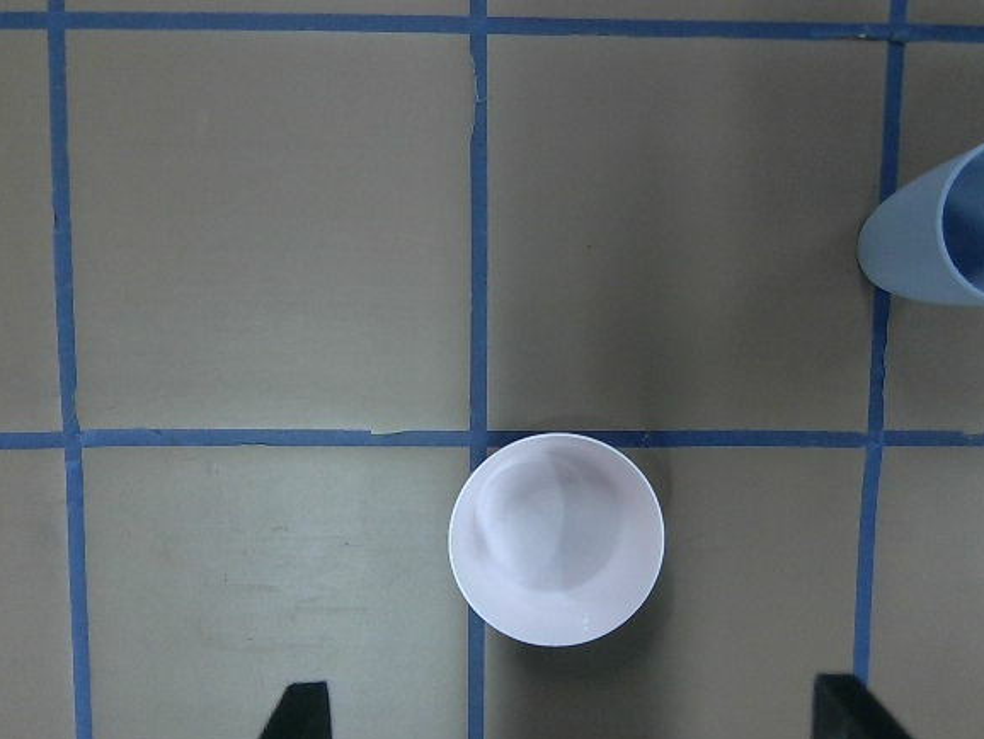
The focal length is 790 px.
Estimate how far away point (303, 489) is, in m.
0.472
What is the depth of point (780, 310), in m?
0.470
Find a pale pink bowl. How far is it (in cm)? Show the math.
Pixel: (554, 538)
Edge pixels: (448, 540), (664, 540)
Span in pixels = 664 - 448 = 216 px
Physical span ~ 11.9 cm
Depth = focal length * physical span / span in pixels = 790 * 11.9 / 216 = 43.5 cm
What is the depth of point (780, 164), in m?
0.462
